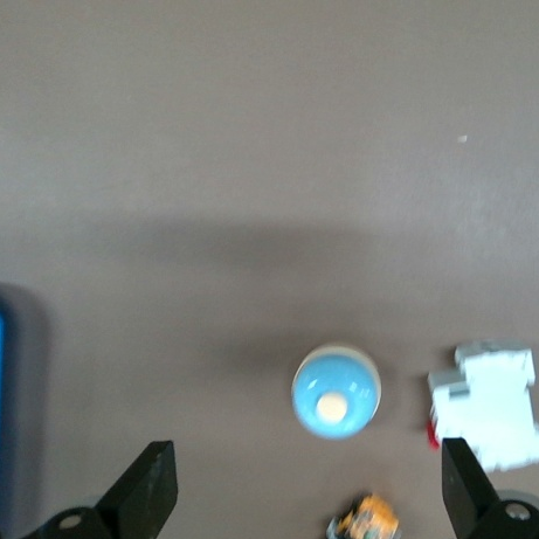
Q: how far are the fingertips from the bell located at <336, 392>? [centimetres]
13.6 cm in a straight line.
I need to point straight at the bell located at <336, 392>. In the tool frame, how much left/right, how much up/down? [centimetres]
It's 1.1 cm to the right and 2.8 cm down.
